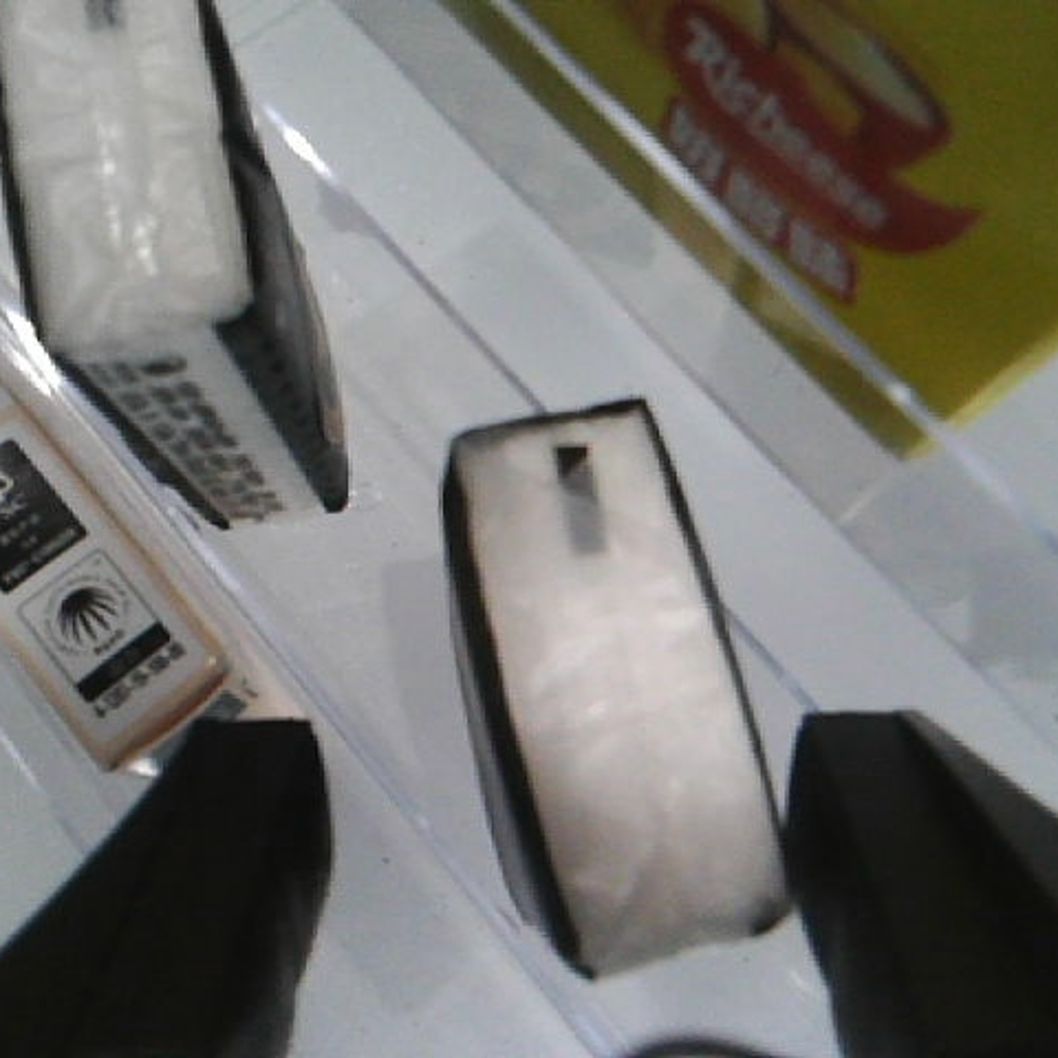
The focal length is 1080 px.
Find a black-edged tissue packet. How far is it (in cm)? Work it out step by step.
Position in the image: (607, 664)
Edges: (527, 418), (671, 955)
Size in pixels = √((671 − 527)² + (955 − 418)²) = 556 px
Physical size ≈ 5.4 cm
Depth = focal length × physical size ÷ size in pixels = 1080 × 5.4 ÷ 556 = 10.5 cm
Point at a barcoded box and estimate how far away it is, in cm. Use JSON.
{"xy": [36, 532], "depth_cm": 16.9}
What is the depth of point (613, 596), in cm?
10.8
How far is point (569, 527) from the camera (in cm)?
11.0
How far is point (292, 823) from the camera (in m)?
0.101
